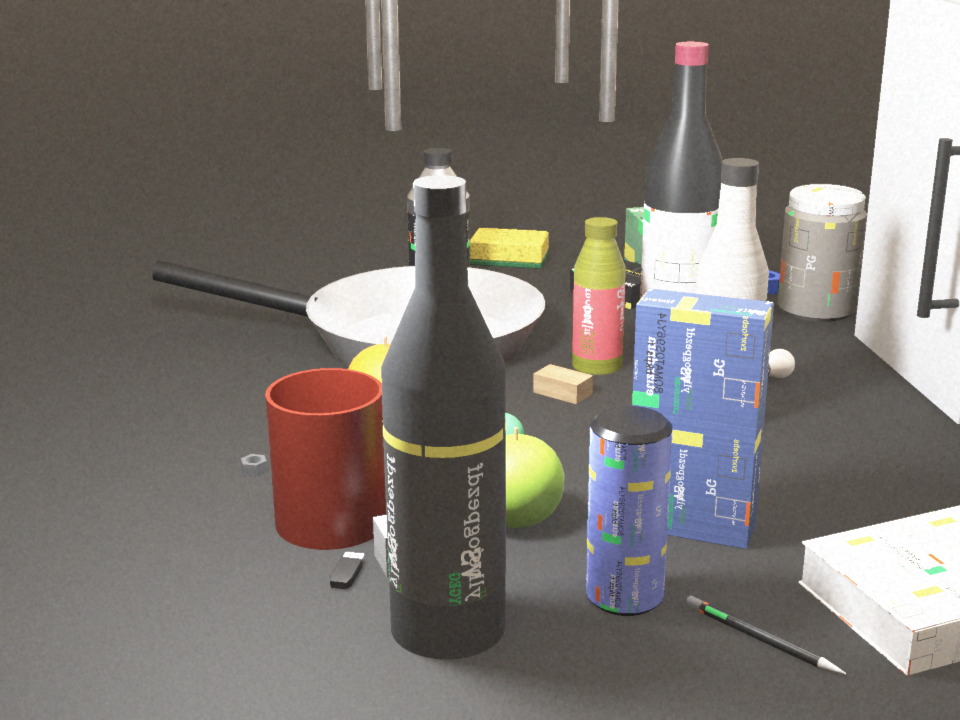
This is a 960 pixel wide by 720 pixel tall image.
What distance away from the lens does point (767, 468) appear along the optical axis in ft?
3.538

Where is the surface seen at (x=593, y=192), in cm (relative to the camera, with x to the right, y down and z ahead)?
(16.3, -24.0, 188.3)

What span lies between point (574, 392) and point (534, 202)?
0.686 meters

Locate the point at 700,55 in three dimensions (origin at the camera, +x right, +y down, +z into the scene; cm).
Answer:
(20.2, -27.9, 120.5)

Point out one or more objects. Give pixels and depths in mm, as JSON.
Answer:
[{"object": "sponge", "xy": [509, 248], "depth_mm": 1561}, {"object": "mug", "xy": [326, 457], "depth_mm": 935}]

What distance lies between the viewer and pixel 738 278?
109.2 cm

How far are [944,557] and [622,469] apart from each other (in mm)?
236

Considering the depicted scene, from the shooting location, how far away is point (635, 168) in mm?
2011

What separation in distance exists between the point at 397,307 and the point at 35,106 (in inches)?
54.03

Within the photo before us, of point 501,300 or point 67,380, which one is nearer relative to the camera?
point 67,380

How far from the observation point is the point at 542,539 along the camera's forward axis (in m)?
0.975

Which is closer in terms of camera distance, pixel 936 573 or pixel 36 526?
pixel 936 573

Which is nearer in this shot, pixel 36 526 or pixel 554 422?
pixel 36 526

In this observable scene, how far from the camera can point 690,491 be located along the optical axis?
958 mm

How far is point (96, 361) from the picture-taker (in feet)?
4.278

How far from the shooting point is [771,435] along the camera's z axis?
1.136 meters

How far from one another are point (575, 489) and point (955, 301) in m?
0.376

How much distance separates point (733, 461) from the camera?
937mm
